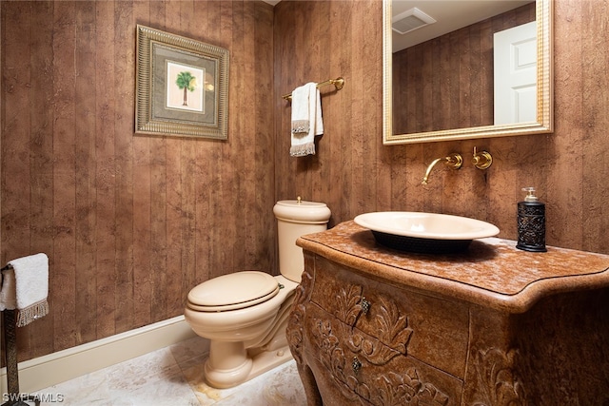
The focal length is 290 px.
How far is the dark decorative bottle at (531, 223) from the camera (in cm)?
88.7
